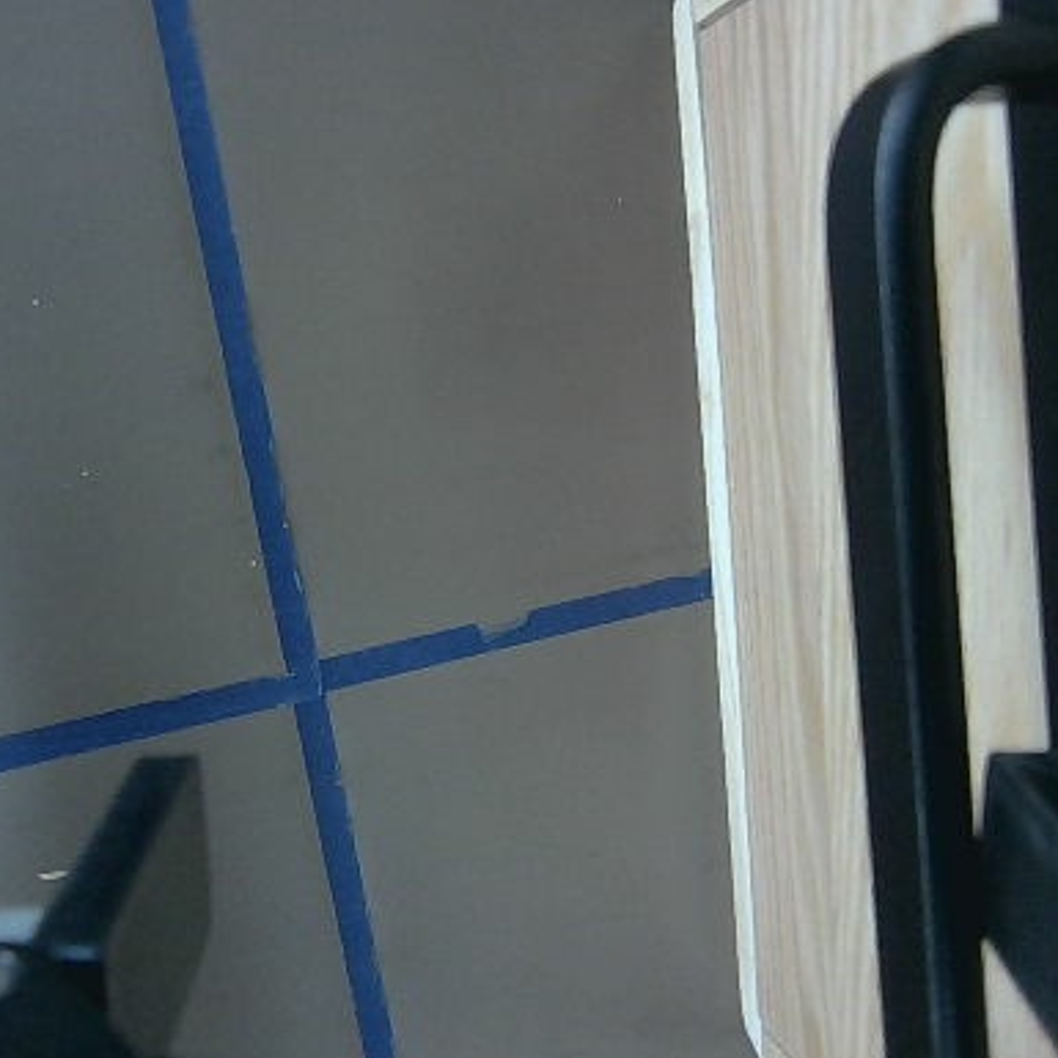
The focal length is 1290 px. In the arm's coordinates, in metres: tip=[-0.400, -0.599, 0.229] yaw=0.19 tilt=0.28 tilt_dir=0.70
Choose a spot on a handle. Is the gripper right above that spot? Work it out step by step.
Handle: pixel (1051, 372)
Spot straight below the gripper: (366, 560)
Offset right in the picture: about 0.068 m
Offset up in the picture: about 0.051 m
Picture right, in the arm's axes = (cos(yaw), sin(yaw)) = (cos(0.19), sin(0.19)) = (0.982, 0.189)
Picture up, in the arm's axes = (-sin(yaw), cos(yaw)) = (-0.189, 0.982)
Move = offset right * picture right + offset up * picture up = 0.068 * (0.982, 0.189) + 0.051 * (-0.189, 0.982) = (0.057, 0.063) m
New position = tip + move = (-0.400, -0.599) + (0.057, 0.063) = (-0.343, -0.536) m
Distance to move = sqrt(0.057^2 + 0.063^2) = 0.085 m
Lined up (within 0.02 m)? 0.085 >= 0.02, so no
